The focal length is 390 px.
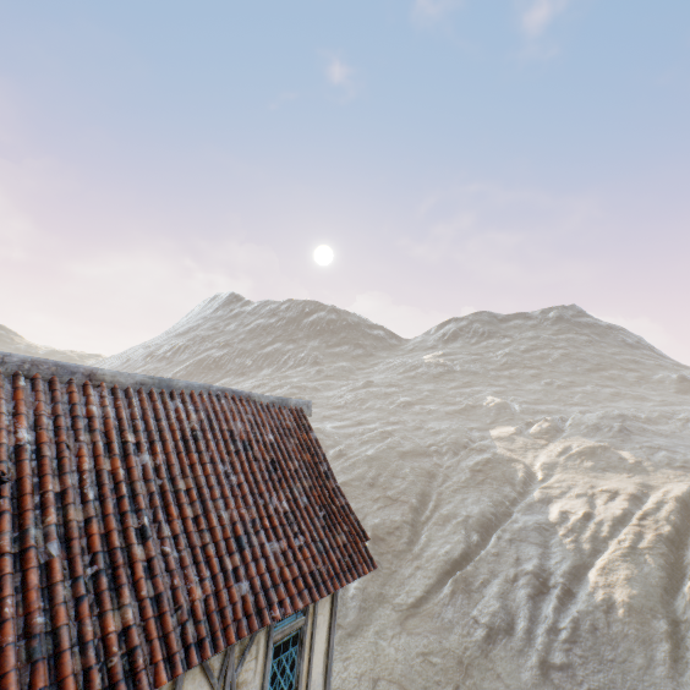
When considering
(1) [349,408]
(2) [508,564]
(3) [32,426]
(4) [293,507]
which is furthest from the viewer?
(1) [349,408]

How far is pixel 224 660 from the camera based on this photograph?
4.96 meters

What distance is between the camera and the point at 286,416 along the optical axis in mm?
9015

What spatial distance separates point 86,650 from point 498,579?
1098 inches

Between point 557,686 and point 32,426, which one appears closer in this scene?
point 32,426

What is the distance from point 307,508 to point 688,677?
2415 centimetres

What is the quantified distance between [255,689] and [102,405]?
14.7 ft

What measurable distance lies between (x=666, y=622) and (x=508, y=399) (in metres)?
42.6

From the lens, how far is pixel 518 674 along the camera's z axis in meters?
20.0

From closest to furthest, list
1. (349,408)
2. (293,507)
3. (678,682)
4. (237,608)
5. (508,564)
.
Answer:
1. (237,608)
2. (293,507)
3. (678,682)
4. (508,564)
5. (349,408)

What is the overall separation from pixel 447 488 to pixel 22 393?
121 ft

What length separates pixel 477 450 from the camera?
43.6 m

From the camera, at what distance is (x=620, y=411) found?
182 feet

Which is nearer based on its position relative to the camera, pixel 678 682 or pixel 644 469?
pixel 678 682

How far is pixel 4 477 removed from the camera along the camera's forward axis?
3.94 metres

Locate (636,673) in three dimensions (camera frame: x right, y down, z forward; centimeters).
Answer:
(1405, 1592, 1953)

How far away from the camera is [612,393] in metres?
66.1

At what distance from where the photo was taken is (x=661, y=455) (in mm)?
40255

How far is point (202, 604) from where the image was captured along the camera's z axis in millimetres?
4647

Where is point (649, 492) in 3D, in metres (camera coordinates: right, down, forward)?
(25.51, 12.51, 33.91)

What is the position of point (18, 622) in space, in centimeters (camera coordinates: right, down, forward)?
(-284, 242, 334)

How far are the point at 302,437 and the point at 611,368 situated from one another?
88.5 m
